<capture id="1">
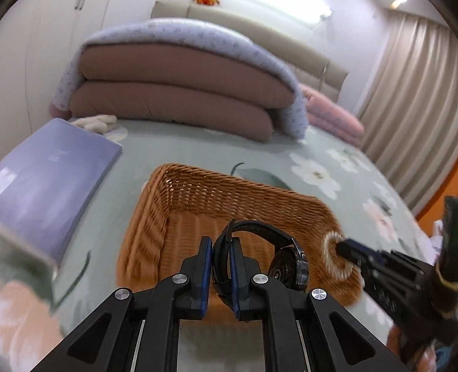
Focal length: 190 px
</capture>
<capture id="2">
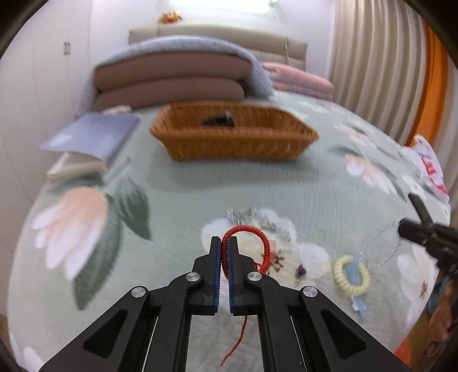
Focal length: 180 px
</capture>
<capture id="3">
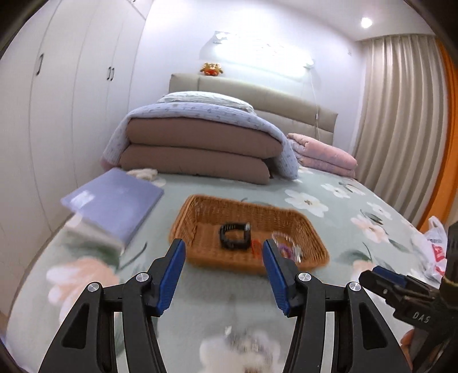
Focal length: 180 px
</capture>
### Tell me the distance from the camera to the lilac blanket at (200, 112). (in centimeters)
58.6 centimetres

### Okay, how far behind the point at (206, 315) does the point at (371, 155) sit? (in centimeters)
130.8 centimetres

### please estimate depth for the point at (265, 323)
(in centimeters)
21.0 centimetres

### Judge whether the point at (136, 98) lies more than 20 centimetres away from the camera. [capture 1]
yes

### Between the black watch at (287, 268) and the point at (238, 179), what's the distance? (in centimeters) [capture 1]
16.6 centimetres

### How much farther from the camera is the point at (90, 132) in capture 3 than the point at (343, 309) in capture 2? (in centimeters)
90.8 centimetres

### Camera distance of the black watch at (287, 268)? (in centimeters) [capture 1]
11.4 centimetres

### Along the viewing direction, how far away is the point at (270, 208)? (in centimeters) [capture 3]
41.1 centimetres

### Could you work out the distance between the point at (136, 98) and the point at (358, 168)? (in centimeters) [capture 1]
98.5 centimetres

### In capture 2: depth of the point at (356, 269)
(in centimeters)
14.7 centimetres

